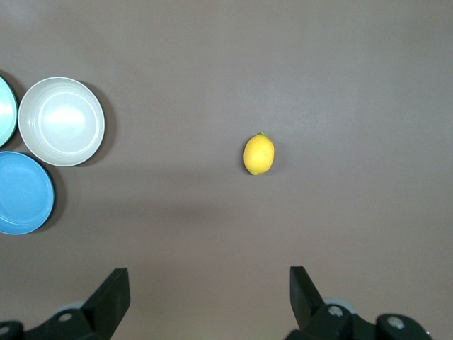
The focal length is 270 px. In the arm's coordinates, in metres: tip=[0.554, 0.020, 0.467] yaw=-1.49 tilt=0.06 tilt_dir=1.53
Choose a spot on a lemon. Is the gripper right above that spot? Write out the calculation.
Lemon: at (258, 154)
Where the gripper would land: (234, 174)
Error right in the image ≈ 0.053 m
Error up in the image ≈ 0.048 m
Image right, in the arm's axes = (cos(yaw), sin(yaw)) = (cos(-1.49), sin(-1.49)) = (0.081, -0.997)
Image up, in the arm's axes = (-sin(yaw), cos(yaw)) = (0.997, 0.081)
Move = error right · image right + error up · image up = 0.053 · (0.081, -0.997) + 0.048 · (0.997, 0.081) = (0.052, -0.049) m
New position = tip + move = (0.554, 0.020) + (0.052, -0.049) = (0.606, -0.029) m
Distance to move = √(0.052² + (-0.049)²) = 0.071 m
Lined up (within 0.02 m)? 0.071 ≥ 0.02, so no
